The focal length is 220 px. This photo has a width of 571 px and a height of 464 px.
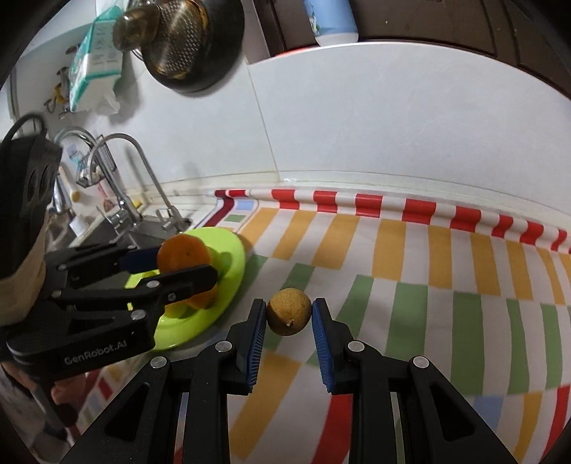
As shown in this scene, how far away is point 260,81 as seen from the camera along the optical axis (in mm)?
252

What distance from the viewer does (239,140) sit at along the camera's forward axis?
0.342 m

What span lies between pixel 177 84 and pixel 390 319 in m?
0.457

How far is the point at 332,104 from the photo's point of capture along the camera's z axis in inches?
9.51

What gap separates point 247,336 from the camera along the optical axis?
8.0 centimetres

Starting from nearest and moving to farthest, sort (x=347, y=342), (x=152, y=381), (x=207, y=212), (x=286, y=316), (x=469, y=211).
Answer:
(x=152, y=381) → (x=347, y=342) → (x=286, y=316) → (x=469, y=211) → (x=207, y=212)

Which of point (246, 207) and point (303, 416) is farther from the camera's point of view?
point (246, 207)

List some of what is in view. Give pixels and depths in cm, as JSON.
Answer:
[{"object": "striped cloth", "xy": [428, 278], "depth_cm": 21.2}, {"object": "small yellowish fruit", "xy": [289, 311], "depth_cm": 11.0}]

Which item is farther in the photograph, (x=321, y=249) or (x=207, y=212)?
(x=207, y=212)

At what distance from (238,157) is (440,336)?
1.322 feet

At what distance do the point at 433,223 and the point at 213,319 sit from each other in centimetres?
31.3

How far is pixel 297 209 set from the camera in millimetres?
369

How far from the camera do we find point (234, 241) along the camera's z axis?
310 mm

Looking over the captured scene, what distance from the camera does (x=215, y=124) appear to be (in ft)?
1.100

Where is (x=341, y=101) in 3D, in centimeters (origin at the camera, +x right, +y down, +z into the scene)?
(6.8, -18.5, 23.4)

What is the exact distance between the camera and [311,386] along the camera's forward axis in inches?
6.43

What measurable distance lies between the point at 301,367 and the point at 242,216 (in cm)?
28.7

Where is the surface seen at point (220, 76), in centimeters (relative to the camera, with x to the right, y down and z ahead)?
(-10.6, -26.1, 25.3)
